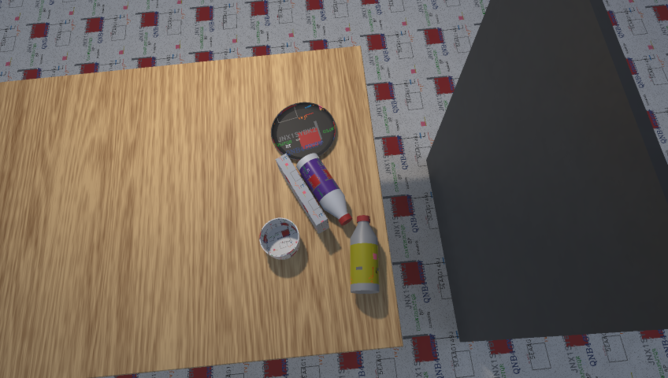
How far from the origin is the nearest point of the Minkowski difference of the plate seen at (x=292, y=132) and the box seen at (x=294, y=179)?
1.3 centimetres

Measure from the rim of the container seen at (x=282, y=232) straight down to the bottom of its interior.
4.9 centimetres

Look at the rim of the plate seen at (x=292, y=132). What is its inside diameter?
16.0 centimetres

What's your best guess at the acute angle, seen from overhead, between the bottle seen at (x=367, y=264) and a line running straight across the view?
90°

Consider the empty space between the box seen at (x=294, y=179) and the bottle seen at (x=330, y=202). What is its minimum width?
0.8 centimetres

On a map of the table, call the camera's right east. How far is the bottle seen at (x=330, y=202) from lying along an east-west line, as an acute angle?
58°

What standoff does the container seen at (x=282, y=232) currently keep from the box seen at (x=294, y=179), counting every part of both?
3.7 centimetres

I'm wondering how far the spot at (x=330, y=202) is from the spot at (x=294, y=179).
9.7 centimetres

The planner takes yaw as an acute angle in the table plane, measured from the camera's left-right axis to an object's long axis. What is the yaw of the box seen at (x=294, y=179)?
59°

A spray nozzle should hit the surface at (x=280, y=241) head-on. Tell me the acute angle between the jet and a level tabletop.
90°

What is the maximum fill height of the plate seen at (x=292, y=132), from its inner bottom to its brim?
0.9 centimetres

